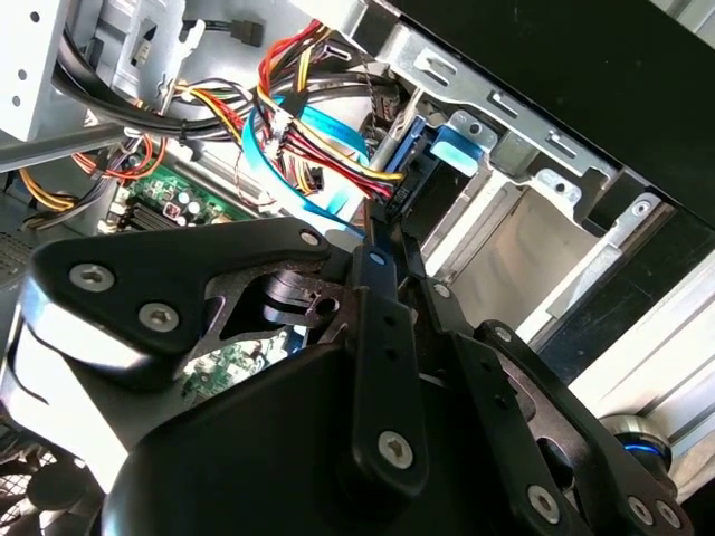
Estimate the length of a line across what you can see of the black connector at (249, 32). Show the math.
Physical size ≈ 2.1 cm
Edge pixels: (230, 28), (263, 36)
Size in the image = sqrt((263 - 230)^2 + (36 - 28)^2) = 34 px
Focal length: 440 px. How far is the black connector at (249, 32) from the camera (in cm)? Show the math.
Distance = focal length * physical size / size in the image = 440 * 2.1 / 34 = 27.2 cm
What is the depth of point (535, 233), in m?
0.240
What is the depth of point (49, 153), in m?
0.221
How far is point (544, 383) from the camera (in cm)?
10.8
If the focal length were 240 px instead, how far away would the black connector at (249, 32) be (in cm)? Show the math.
Distance = focal length * physical size / size in the image = 240 * 2.1 / 34 = 14.8 cm
